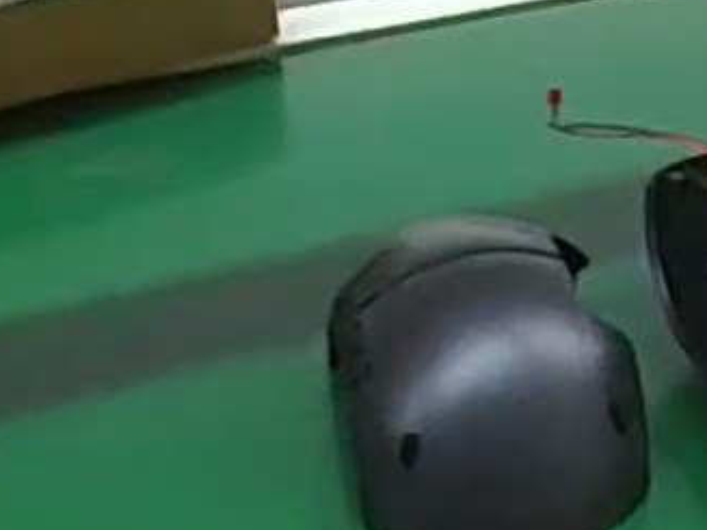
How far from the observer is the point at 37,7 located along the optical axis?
69.0 centimetres

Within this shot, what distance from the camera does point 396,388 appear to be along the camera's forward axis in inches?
18.83

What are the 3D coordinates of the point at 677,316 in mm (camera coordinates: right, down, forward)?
(111, 18, 517)

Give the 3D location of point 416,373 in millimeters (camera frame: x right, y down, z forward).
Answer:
(20, 33, 479)

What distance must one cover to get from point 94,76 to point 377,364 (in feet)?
0.94

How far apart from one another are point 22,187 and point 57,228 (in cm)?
2.3

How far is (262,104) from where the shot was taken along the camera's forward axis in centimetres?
77.1

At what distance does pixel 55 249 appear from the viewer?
27.89 inches

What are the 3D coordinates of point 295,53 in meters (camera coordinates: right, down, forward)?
(-0.028, -0.106, 0.775)

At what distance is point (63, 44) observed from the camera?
70.1cm

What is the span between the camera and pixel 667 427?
0.54 m

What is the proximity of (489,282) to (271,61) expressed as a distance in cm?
31.2

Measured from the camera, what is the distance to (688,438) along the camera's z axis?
53.8cm

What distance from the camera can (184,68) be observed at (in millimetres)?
733

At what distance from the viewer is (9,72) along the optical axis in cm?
69.1
